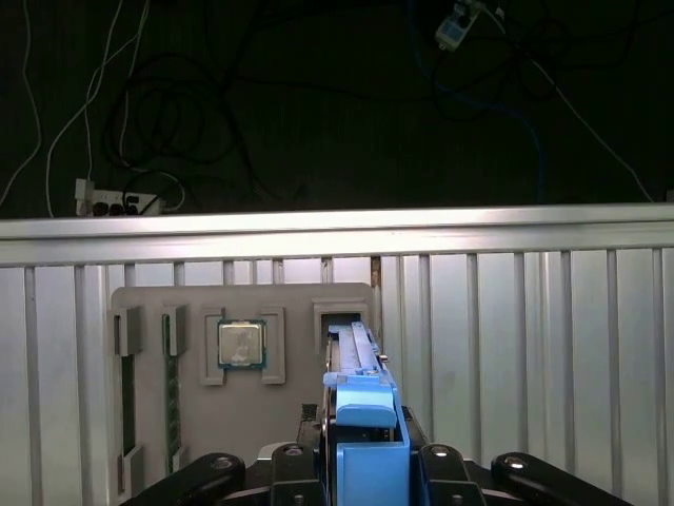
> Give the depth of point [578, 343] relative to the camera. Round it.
0.34 m
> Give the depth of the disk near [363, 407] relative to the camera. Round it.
0.12 m
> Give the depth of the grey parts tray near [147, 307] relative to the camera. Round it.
0.32 m
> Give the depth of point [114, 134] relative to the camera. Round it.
1.16 m
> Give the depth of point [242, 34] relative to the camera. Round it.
1.15 m
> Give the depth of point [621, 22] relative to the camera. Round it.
1.17 m
